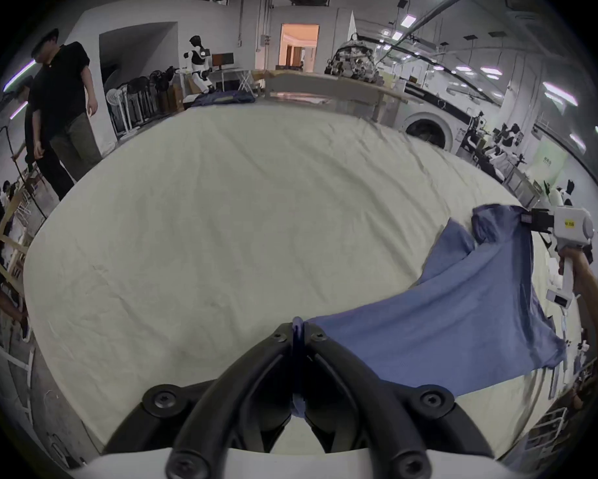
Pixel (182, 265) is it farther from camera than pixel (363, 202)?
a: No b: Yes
a: No
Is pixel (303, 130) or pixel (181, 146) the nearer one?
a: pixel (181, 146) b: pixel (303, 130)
a: pixel (181, 146)
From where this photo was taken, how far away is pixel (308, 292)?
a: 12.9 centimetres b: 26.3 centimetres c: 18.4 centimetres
c: 18.4 centimetres
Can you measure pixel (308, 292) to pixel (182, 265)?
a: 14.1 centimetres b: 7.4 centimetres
a: 14.1 centimetres
